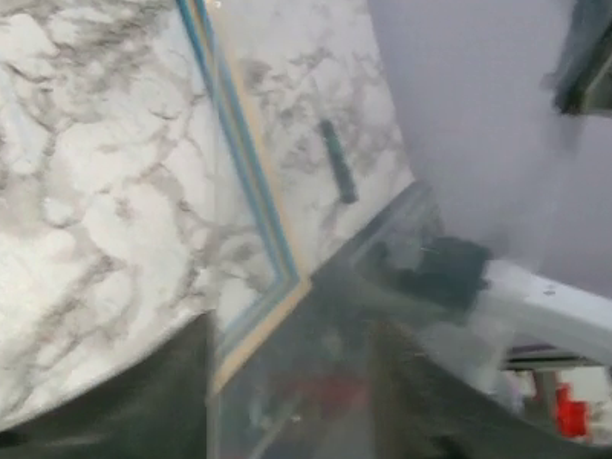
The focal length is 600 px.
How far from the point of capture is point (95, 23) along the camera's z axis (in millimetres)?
419

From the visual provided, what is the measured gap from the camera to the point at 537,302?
57.1 centimetres

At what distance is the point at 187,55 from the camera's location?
0.497 m

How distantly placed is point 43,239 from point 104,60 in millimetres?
138

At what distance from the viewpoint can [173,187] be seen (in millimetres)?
463

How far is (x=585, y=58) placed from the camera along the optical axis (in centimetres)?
32.6

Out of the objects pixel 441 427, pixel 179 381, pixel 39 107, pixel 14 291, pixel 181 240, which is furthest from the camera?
pixel 181 240

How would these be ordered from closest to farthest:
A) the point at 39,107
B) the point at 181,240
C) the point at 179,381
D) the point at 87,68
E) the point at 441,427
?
1. the point at 441,427
2. the point at 179,381
3. the point at 39,107
4. the point at 87,68
5. the point at 181,240

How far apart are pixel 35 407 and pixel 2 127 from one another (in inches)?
6.39

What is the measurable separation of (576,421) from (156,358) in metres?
1.605

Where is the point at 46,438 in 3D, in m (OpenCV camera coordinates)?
(-0.032, 0.026, 0.074)

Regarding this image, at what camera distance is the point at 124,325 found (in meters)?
0.404

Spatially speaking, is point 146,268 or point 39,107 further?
point 146,268

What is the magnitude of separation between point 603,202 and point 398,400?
0.818 meters

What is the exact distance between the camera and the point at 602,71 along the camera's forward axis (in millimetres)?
319

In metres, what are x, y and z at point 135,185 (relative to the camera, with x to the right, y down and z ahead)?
(-0.121, -0.031, 0.430)

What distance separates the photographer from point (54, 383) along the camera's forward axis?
0.354 m

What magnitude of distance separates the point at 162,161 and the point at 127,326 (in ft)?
0.421

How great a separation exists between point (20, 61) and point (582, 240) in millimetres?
745

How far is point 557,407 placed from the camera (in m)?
1.486

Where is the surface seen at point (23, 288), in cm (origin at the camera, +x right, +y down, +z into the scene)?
(-16.3, 3.4, 34.7)

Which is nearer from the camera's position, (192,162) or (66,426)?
(66,426)

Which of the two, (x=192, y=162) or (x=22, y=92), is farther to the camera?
(x=192, y=162)
